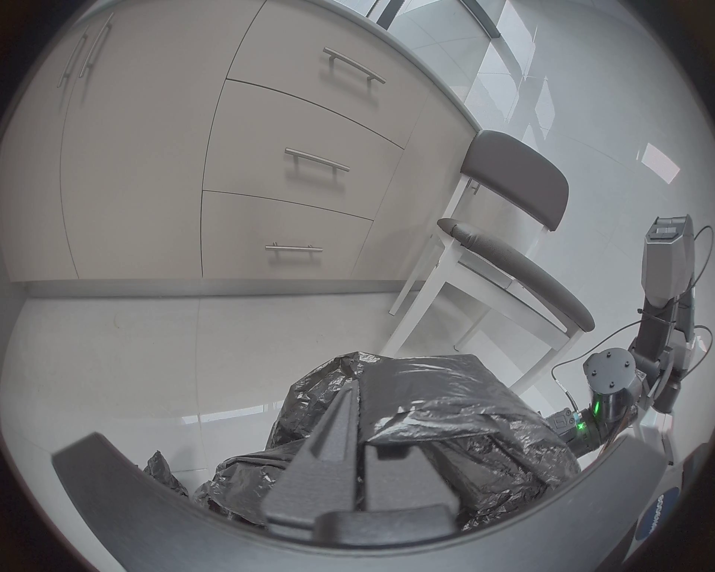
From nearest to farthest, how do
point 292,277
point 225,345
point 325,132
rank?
1. point 325,132
2. point 225,345
3. point 292,277

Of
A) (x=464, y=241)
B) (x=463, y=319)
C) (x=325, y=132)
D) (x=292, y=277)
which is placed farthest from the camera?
(x=463, y=319)

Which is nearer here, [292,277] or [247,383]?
[247,383]

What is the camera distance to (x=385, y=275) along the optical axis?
768mm

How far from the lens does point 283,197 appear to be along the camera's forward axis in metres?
0.400

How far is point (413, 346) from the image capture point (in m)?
0.685

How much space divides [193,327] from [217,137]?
448 millimetres

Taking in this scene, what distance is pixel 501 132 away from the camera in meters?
0.414

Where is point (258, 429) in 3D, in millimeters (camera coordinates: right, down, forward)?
(-196, 283, 303)

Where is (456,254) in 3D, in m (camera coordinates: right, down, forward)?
(0.162, -0.053, 0.293)

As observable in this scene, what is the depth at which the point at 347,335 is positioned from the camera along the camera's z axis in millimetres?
615

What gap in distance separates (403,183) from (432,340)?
1.992 ft

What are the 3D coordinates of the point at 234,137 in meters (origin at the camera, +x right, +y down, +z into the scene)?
(-0.234, -0.285, 0.270)

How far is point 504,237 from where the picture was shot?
35.18 inches

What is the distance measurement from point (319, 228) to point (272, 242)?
0.128 m

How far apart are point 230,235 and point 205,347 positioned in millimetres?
278

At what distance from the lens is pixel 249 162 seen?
31.6 centimetres

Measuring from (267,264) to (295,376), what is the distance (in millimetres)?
297

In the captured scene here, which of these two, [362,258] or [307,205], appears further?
[362,258]

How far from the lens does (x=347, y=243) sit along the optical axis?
0.577 m

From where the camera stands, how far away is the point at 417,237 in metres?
0.718

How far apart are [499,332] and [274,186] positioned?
4.045 ft

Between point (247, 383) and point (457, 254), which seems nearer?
point (457, 254)
